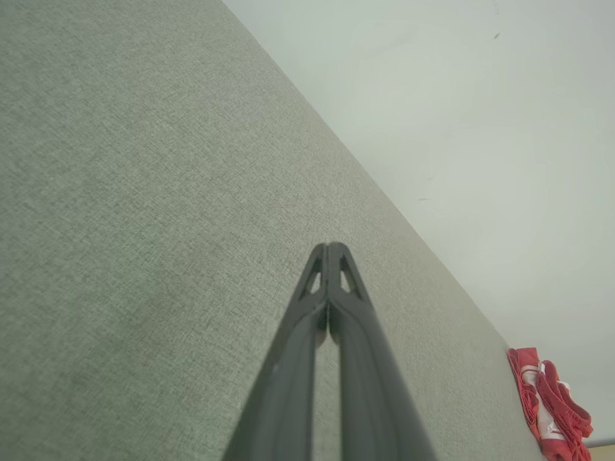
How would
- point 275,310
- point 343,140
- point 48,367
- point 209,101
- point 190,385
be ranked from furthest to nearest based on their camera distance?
point 343,140 → point 209,101 → point 275,310 → point 190,385 → point 48,367

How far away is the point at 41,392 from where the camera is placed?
12.2 cm

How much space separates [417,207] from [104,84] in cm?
57.7

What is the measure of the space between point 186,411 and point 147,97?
0.714 feet

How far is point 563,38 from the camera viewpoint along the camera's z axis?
45.7 centimetres

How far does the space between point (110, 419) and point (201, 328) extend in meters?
0.06

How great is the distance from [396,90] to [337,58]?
11.6 centimetres

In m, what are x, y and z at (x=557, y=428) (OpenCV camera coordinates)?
(0.429, 0.340, 0.481)

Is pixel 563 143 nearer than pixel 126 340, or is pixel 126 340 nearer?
pixel 126 340

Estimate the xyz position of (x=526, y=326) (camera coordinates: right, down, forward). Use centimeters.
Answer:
(57.5, 25.1, 76.5)

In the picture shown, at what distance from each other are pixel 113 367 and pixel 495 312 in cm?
85.3

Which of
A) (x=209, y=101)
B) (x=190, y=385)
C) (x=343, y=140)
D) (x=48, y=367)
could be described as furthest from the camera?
(x=343, y=140)

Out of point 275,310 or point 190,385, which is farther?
point 275,310

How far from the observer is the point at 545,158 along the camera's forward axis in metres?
0.55

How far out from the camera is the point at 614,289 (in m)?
0.66

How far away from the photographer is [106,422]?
0.13 meters

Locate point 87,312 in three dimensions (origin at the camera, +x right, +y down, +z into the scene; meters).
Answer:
(-0.103, 0.038, 0.147)

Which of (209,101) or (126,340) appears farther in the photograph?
(209,101)

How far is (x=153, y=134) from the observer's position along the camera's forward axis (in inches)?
8.93

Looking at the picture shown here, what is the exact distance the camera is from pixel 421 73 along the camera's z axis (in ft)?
1.73

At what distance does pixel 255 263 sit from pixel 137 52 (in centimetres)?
19.8

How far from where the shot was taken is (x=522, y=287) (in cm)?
70.7

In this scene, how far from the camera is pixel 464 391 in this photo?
1.304ft
